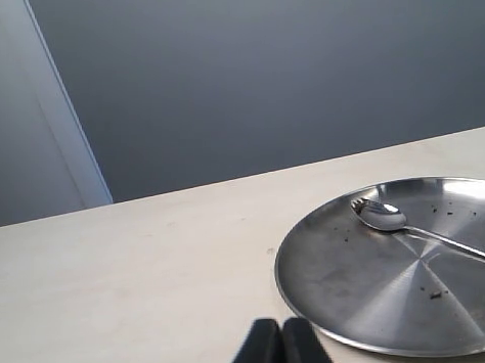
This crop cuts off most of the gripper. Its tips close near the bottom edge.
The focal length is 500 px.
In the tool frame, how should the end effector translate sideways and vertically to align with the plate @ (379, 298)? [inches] right 3.5 inches / down 5.5 inches
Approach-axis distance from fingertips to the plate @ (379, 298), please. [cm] 28.2 centimeters
